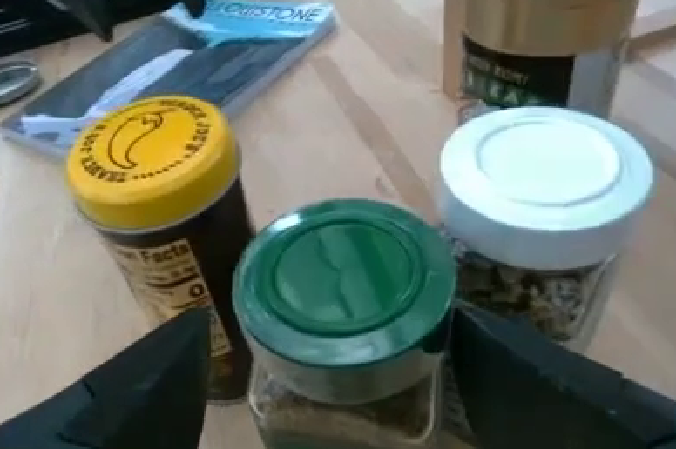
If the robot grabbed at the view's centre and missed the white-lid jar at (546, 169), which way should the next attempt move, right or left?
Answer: right
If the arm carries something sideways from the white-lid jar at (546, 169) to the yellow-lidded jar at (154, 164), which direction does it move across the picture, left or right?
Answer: left
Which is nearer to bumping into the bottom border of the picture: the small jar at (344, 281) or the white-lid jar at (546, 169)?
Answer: the small jar
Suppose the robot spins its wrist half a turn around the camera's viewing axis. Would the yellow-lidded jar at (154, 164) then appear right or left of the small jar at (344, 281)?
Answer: right
